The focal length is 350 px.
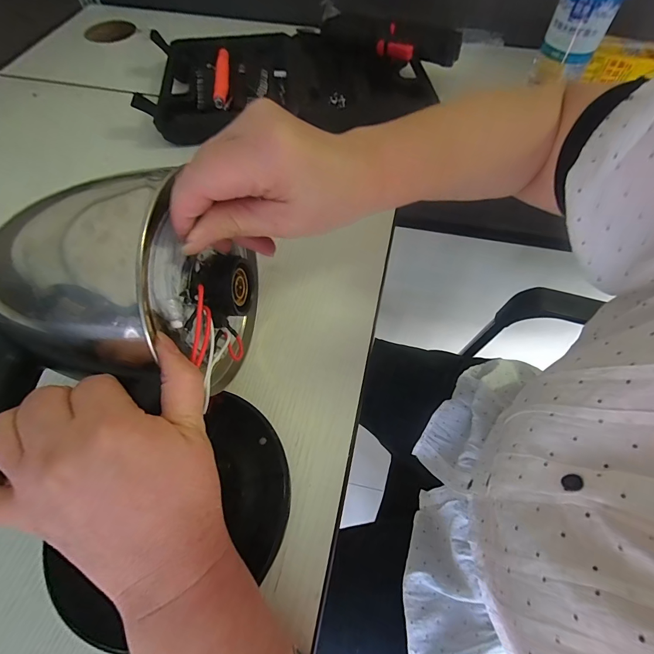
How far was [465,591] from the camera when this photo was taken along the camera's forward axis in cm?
34.8

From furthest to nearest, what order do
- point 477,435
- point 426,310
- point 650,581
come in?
point 426,310, point 477,435, point 650,581

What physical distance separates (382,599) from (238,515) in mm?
286

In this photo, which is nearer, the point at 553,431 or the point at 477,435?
the point at 553,431

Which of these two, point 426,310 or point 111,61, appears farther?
point 426,310

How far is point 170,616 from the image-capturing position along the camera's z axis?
14.4 centimetres

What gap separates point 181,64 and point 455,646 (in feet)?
2.558

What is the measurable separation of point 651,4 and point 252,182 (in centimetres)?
76.2

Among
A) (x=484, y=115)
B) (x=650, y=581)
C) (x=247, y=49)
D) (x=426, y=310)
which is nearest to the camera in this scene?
(x=650, y=581)

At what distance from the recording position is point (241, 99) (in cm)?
44.0

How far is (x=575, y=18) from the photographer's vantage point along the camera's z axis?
381mm

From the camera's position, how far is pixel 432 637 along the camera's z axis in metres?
0.348

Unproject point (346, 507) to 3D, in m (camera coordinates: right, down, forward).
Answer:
(0.052, 0.463, 0.877)

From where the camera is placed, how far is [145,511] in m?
0.149

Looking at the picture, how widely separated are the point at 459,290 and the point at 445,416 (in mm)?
294

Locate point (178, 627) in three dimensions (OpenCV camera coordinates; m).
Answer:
(-0.060, 0.123, 0.143)

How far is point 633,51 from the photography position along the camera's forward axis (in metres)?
0.444

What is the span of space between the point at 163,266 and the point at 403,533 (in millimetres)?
446

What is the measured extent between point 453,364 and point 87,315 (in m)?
0.487

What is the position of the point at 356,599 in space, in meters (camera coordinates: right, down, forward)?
(0.035, 0.314, 0.393)

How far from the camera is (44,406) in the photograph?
0.525 ft

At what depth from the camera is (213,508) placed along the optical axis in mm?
169

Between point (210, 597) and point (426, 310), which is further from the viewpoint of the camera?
point (426, 310)
